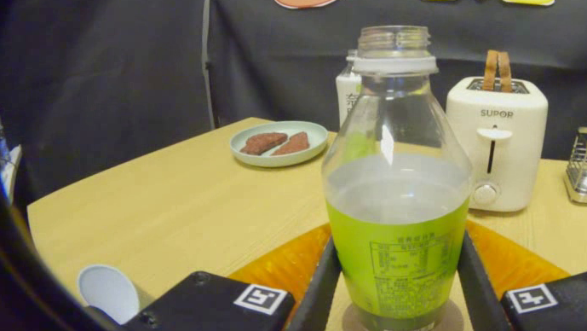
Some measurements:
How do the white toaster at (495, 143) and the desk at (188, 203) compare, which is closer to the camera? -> The white toaster sits closer.
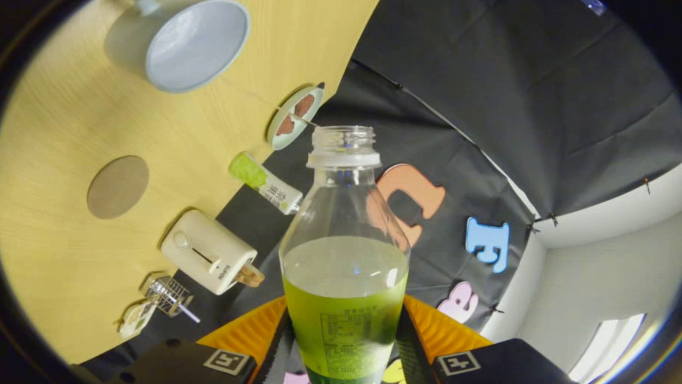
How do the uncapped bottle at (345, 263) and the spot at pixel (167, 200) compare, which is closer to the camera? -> The uncapped bottle at (345, 263) sits closer.
